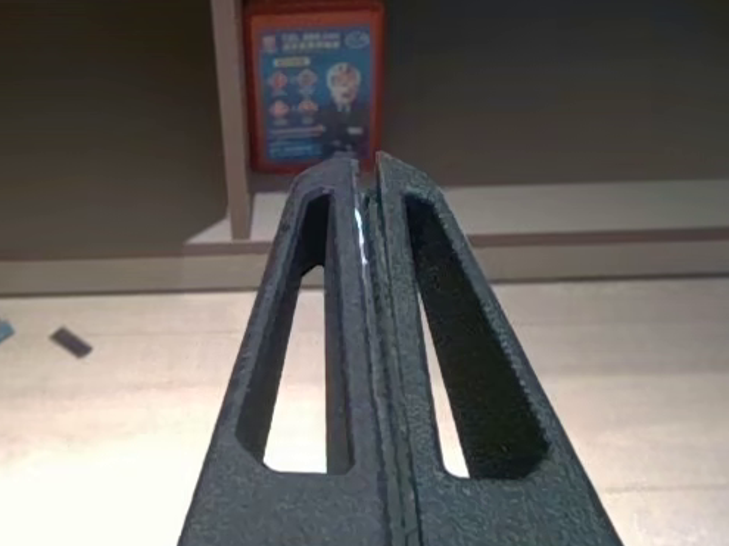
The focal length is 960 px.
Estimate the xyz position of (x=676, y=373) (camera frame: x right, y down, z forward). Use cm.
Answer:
(30.0, 9.5, 95.9)

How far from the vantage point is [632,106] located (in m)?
1.12

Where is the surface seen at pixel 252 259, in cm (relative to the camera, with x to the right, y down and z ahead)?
(-11.3, -1.5, 95.7)

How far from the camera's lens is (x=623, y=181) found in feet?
3.40

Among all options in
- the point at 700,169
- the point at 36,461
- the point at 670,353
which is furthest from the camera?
the point at 700,169

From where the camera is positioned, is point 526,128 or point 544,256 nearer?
point 544,256

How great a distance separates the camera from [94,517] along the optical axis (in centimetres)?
82.0

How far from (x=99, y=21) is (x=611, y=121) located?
2.138 feet

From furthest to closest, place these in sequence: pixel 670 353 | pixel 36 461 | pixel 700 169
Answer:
pixel 700 169
pixel 670 353
pixel 36 461

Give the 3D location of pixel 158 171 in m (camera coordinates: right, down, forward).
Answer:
(-0.225, -0.112, 1.026)

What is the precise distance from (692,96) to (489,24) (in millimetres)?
265

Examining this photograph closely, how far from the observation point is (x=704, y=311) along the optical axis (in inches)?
39.96

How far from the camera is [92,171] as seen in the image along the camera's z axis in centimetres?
102.3

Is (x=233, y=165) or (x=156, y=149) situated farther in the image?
(x=156, y=149)

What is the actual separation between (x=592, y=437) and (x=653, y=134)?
379 millimetres

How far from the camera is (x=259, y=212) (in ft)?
3.22

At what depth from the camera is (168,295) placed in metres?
1.00

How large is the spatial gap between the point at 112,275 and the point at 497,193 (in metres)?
0.41

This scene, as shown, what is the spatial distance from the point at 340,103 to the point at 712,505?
0.51 m

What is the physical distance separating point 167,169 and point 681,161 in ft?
1.83

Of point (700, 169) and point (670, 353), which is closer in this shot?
point (670, 353)

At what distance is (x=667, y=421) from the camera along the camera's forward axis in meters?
0.92

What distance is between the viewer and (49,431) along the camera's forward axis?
0.88m
